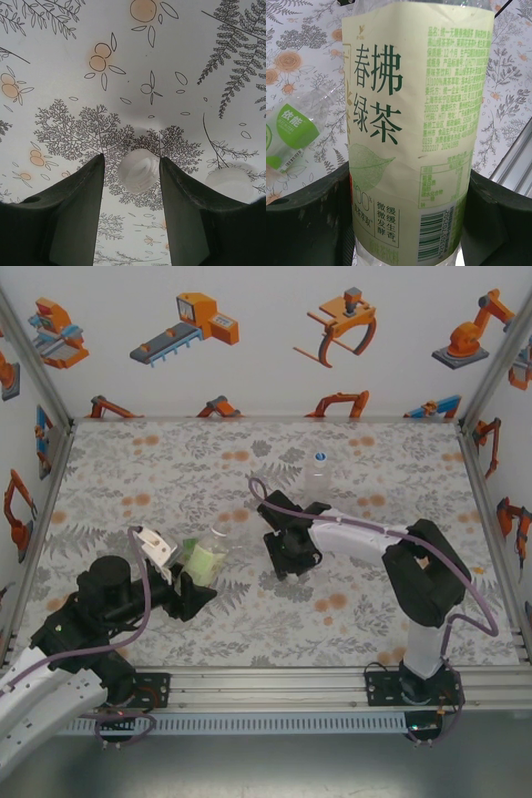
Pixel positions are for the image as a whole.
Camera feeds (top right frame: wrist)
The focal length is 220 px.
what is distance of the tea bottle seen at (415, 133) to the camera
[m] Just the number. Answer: 0.070
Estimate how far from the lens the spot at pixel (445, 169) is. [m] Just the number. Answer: 0.077
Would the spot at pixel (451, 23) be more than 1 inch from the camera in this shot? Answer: yep
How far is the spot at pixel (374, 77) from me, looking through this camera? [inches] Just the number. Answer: 2.7
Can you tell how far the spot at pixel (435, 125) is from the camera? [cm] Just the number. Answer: 6.9
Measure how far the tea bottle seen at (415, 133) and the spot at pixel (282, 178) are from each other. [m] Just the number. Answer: 0.293
